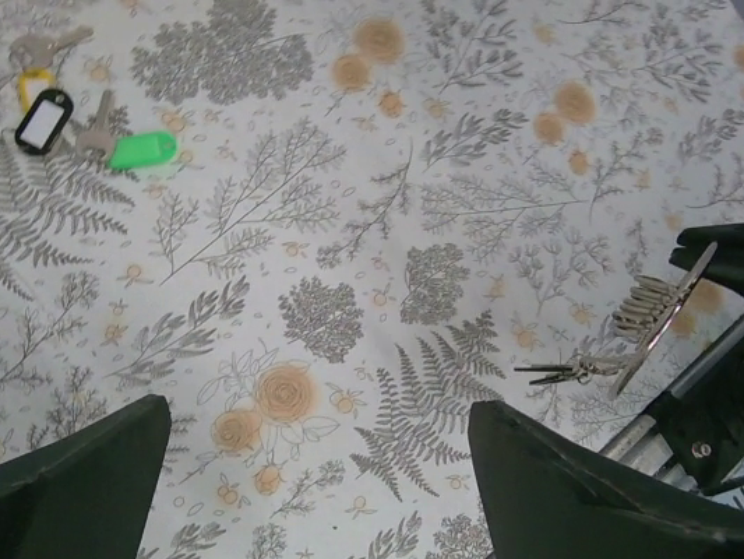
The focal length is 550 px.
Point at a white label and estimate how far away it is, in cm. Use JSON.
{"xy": [36, 133], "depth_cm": 34.2}
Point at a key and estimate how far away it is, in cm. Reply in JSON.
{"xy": [95, 143], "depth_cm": 35.5}
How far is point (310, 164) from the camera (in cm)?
39.5
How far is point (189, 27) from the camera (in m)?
0.386
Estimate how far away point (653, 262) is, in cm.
46.7
